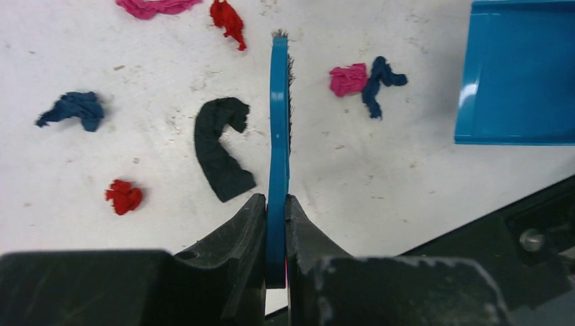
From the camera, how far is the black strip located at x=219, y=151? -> 33.6 centimeters
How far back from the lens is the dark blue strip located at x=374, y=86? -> 35.2 centimeters
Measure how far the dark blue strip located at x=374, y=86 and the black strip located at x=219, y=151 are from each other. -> 20.0 centimeters
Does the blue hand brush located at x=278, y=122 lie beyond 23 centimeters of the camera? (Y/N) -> N
